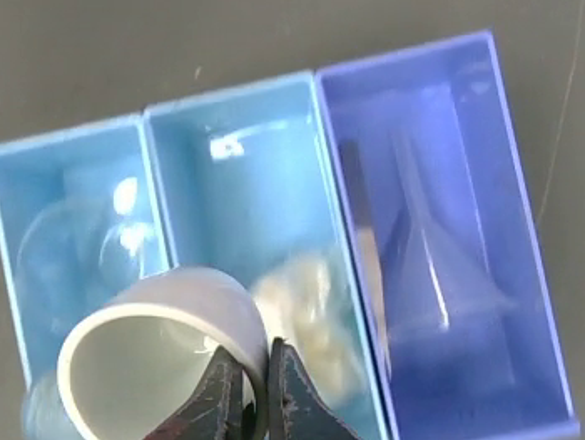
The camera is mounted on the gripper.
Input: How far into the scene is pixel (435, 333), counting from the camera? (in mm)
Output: 337
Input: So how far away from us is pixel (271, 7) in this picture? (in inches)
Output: 13.8
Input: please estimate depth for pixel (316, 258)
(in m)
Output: 0.325
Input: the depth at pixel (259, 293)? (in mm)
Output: 304
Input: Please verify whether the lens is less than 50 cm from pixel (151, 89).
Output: Yes
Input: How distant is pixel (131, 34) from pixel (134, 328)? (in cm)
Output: 24.3
